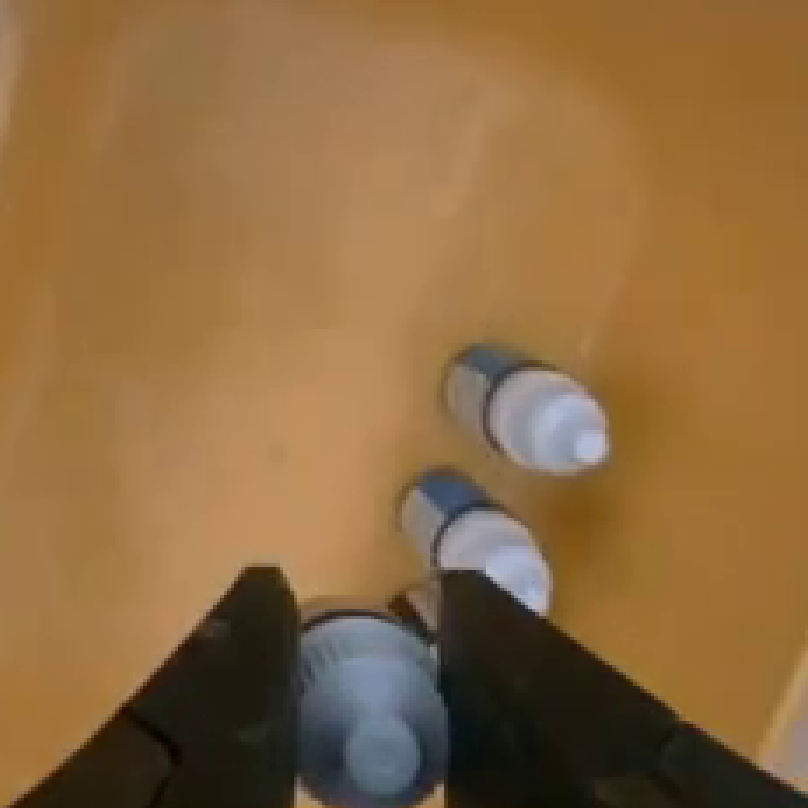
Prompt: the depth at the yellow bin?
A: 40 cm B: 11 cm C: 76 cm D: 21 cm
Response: D

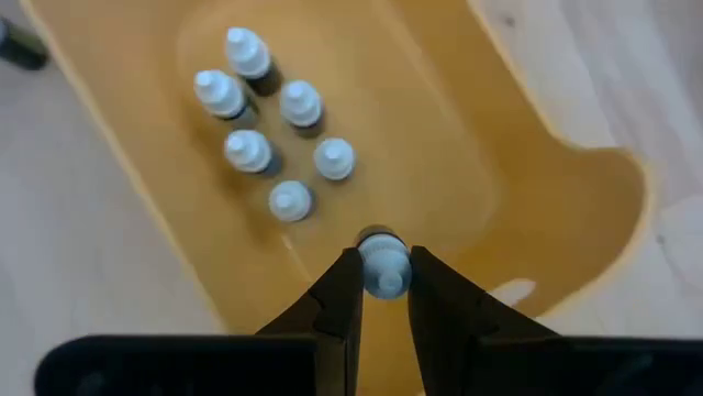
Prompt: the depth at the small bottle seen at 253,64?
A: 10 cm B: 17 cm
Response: B

